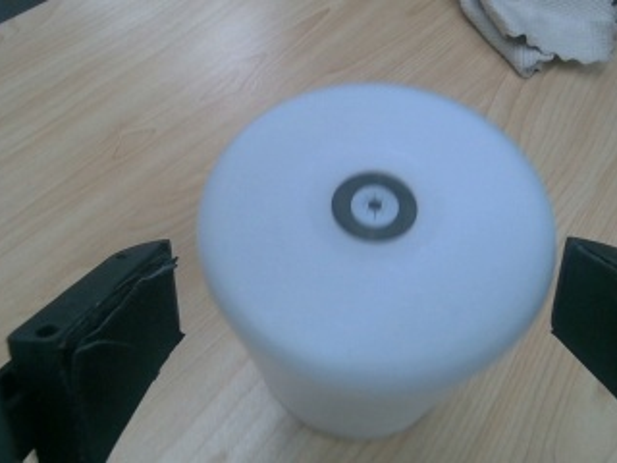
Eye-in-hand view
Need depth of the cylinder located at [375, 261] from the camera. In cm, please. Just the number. 9.6
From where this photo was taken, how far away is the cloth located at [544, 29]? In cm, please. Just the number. 28.6
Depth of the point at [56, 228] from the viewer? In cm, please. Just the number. 23.9
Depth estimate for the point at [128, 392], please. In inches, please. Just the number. 2.9
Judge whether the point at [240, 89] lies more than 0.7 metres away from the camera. No
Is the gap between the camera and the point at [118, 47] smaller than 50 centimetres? Yes
